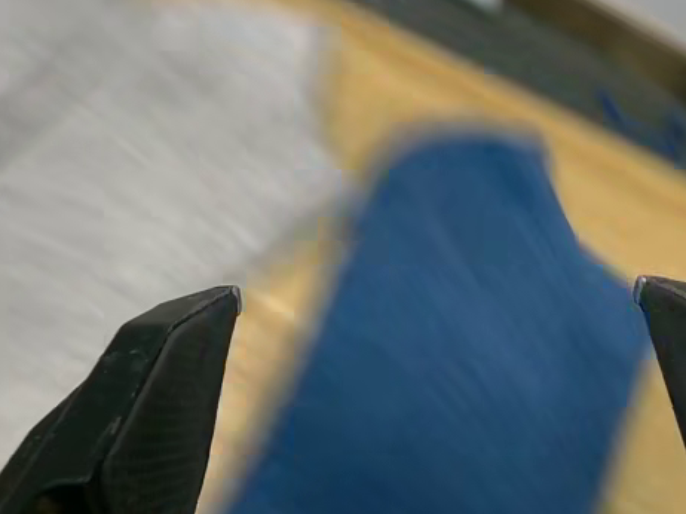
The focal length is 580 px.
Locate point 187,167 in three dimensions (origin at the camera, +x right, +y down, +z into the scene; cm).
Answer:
(-4.9, -2.9, 18.7)

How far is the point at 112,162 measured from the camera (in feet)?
0.614

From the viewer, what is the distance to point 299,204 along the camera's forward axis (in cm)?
18.2

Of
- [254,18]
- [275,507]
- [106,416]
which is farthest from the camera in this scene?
[254,18]

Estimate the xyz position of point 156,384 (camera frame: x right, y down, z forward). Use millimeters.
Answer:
(-23, 16, 74)

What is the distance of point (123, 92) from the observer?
0.644 feet

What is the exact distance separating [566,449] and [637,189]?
8.8 cm

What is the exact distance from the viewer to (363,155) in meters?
0.188

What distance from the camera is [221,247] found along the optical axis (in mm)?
177

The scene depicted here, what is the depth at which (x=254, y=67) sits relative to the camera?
0.200m

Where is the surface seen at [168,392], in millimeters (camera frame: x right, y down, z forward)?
(-22, 17, 77)

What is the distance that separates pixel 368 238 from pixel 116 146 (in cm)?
8.6

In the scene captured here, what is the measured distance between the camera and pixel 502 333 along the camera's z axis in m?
0.163

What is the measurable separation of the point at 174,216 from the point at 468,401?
0.103 metres

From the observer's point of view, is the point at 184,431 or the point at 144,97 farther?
the point at 144,97

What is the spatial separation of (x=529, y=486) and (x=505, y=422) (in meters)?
0.017

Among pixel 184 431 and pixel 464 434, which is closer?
pixel 184 431

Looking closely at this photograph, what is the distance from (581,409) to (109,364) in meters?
0.128

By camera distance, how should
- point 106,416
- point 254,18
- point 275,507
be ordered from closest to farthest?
point 106,416, point 275,507, point 254,18

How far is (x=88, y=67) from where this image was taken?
19.9 centimetres

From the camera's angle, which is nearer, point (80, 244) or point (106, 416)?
point (106, 416)

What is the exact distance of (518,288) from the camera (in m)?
0.168

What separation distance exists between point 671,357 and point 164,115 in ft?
0.541
